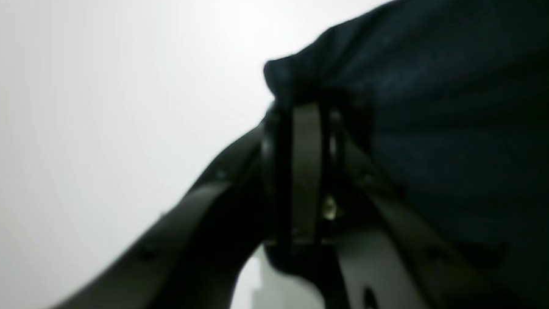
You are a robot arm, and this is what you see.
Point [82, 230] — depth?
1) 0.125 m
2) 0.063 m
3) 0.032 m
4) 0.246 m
4
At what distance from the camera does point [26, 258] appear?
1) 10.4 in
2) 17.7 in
1
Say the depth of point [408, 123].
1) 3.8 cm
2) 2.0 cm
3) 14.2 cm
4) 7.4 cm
3
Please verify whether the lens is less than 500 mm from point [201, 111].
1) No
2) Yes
2
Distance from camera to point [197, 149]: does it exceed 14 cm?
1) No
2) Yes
2
